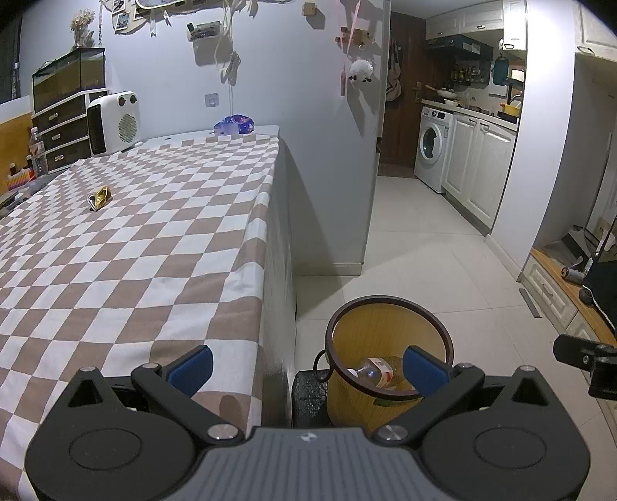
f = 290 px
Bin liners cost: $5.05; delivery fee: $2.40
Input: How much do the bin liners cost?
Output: $5.05
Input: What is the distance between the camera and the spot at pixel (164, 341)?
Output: 0.192 m
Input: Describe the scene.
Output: A room with a large surface covered in brown and white checkered cloth opens onto a kitchen area with white cabinets and a washing machine. A round amber bin with a plastic bottle inside stands on the pale tiled floor. Black gripper fingers with blue pads are visible at the bottom of the view.
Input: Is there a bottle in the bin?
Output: Yes, there is.
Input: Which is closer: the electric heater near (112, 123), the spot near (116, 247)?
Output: The spot near (116, 247)
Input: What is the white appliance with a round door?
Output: A washing machine
